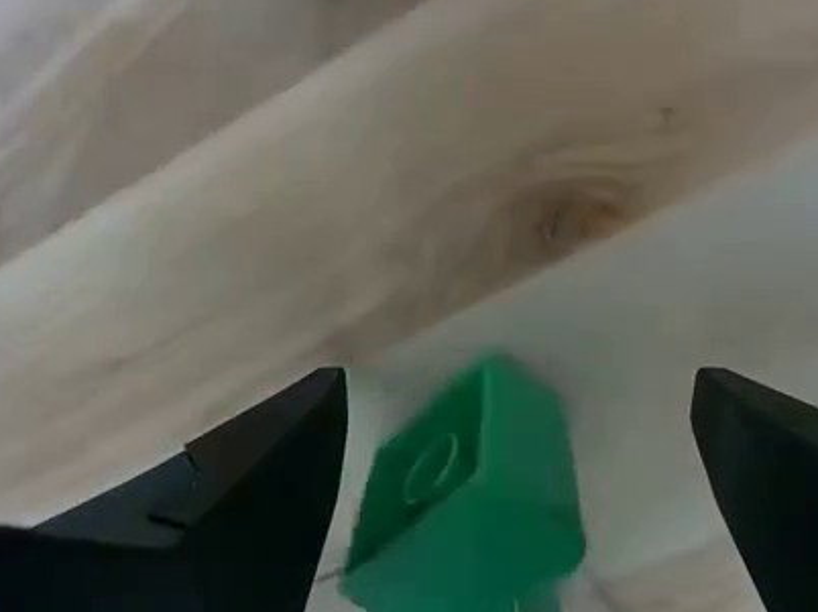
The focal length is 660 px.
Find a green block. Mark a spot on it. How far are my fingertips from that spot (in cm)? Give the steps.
Where the fingertips would meet: pixel (514, 399), depth ≈ 11.0 cm
Green block: pixel (473, 503), depth ≈ 8.9 cm
Forward = object depth - fingertip depth = 8.9 - 11.0 = -2.1 cm
Right of the fingertips ≈ -0.7 cm
Down from the fingertips ≈ 1.1 cm
Straight-line distance = √(forward² + right² + down²) = √((-2.1)² + (-0.7)² + 1.1²) = 2.5 cm
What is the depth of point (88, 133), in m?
0.09
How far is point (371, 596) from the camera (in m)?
0.10
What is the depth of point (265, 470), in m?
0.07
